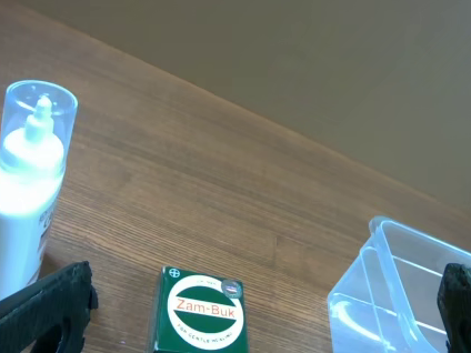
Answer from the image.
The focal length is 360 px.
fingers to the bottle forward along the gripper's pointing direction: 0.067 m
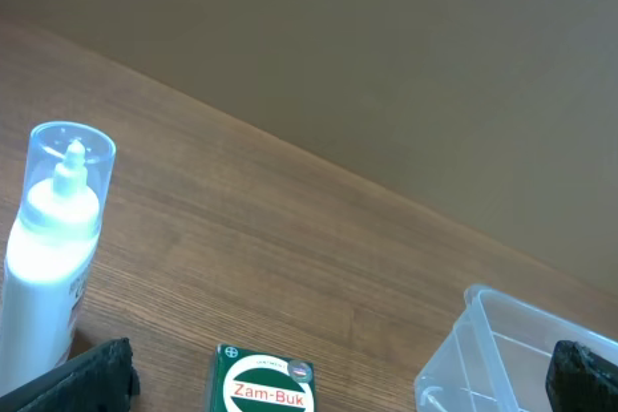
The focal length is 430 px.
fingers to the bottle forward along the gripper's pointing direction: 0.067 m
